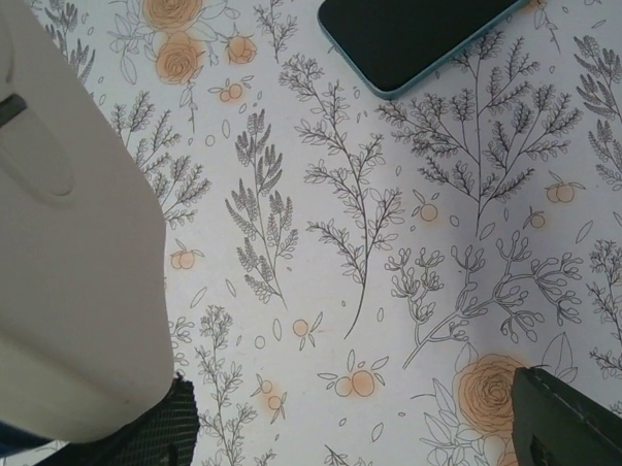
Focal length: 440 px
farther one between the spot at x=554, y=57 and the case located at x=24, y=217: The spot at x=554, y=57
the spot at x=618, y=222 or the spot at x=59, y=218 in front: The spot at x=59, y=218
lens-to-spot at x=334, y=196 distance: 239mm
d(the spot at x=334, y=196, the case located at x=24, y=217): 177mm
